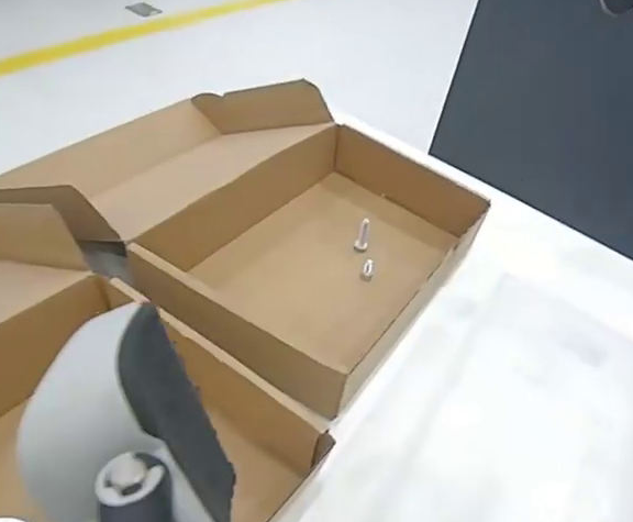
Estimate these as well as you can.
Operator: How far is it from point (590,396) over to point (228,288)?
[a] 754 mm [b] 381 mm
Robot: b
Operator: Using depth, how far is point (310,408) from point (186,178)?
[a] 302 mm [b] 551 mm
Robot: a
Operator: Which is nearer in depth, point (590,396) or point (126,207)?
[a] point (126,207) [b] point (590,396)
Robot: b
